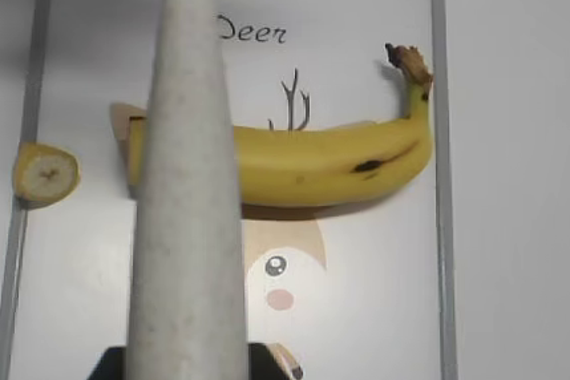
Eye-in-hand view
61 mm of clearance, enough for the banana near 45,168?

yep

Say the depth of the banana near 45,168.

31.0 cm

